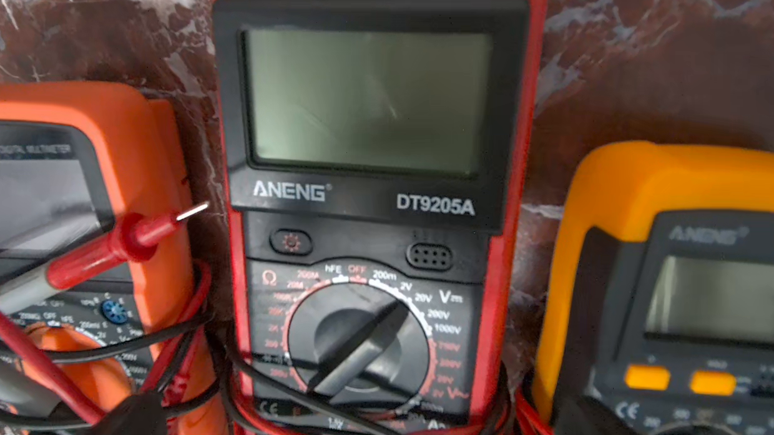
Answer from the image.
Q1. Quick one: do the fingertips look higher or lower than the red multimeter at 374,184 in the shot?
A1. lower

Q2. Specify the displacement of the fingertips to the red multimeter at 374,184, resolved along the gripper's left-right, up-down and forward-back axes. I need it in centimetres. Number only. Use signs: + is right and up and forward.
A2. 0.4, 3.4, 3.9

